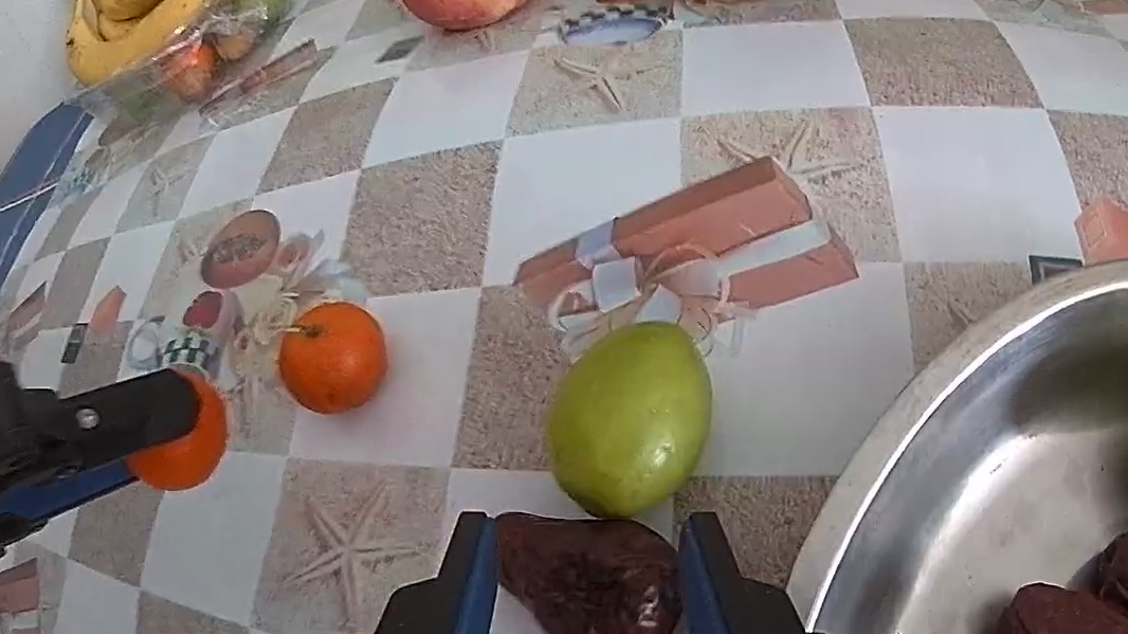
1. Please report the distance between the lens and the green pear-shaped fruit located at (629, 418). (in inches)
~5.5in
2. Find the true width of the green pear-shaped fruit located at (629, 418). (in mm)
~44mm
